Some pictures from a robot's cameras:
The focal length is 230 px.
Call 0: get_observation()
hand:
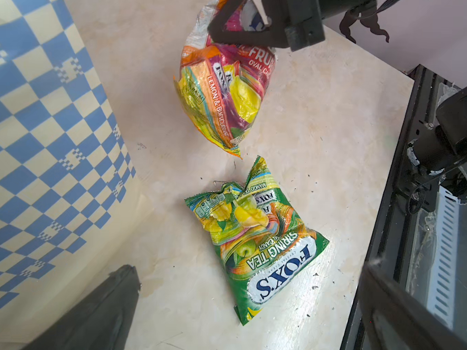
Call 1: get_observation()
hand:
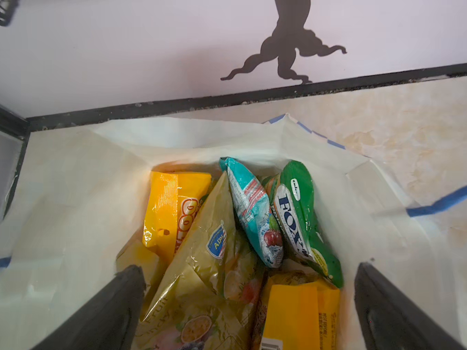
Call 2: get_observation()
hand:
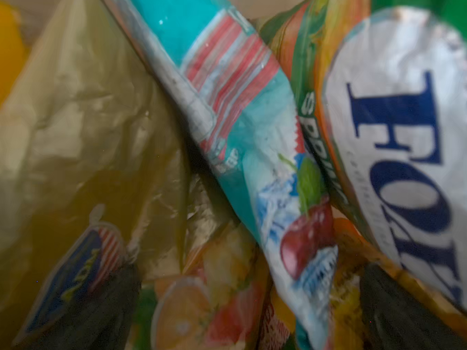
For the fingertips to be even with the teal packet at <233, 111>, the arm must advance 1.0 cm.
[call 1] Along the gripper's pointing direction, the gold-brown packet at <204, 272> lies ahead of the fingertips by 10.0 cm.
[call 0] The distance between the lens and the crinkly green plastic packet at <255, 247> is 26.3 cm.
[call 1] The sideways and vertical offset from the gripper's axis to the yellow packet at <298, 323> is 5.0 cm right and 14.8 cm down.
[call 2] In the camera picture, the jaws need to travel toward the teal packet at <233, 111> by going up.
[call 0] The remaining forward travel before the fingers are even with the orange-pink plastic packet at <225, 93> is 14.8 cm.
